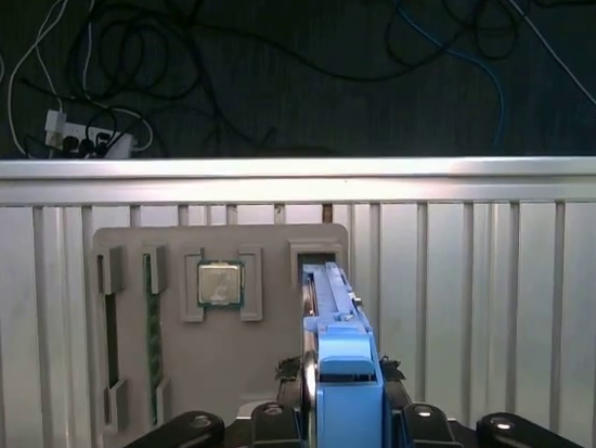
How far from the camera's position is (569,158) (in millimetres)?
352

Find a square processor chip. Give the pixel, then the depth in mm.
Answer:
(221, 282), 339 mm

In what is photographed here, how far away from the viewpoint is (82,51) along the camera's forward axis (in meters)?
1.144

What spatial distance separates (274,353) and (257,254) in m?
0.085

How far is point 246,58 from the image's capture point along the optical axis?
113.1cm

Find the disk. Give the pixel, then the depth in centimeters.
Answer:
(338, 329), 15.4 centimeters

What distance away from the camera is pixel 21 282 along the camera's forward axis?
357 mm

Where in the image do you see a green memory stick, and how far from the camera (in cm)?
[155,333], 34.3 cm

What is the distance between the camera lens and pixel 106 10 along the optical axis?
1131mm

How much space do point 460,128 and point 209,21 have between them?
728 millimetres

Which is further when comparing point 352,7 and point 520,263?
point 352,7

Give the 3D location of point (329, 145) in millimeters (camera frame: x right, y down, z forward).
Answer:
(86, -209, 1148)

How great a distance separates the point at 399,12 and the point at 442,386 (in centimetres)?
104.5

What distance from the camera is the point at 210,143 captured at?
1.150 m

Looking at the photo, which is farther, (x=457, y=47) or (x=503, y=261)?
(x=457, y=47)

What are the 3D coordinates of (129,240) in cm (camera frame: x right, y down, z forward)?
(-13.5, 1.3, 34.8)

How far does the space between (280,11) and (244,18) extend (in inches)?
3.79

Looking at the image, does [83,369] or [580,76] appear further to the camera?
[580,76]

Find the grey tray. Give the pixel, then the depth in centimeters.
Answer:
(179,397), 36.0 centimeters

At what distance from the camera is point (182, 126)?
1.148 m

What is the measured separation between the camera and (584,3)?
1128mm
